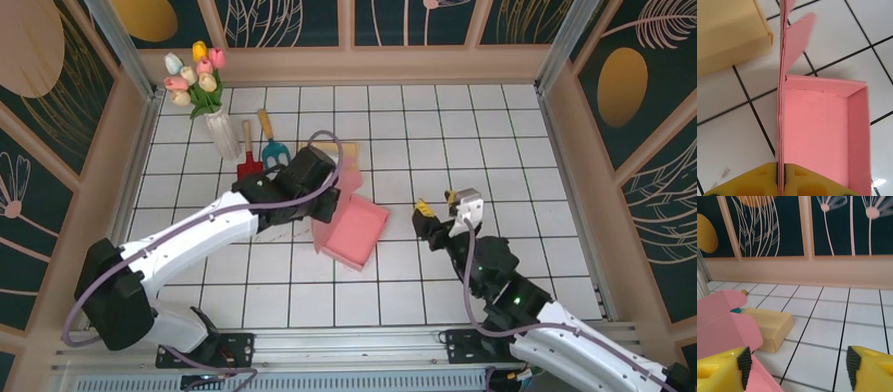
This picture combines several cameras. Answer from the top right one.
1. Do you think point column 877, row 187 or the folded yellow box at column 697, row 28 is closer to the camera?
folded yellow box at column 697, row 28
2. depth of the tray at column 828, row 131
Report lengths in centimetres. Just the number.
26.1
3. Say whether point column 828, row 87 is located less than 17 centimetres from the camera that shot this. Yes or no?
no
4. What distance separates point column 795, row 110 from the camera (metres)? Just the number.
0.256
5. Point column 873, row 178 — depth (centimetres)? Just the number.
26.2
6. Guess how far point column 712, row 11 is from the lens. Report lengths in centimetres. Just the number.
22.6
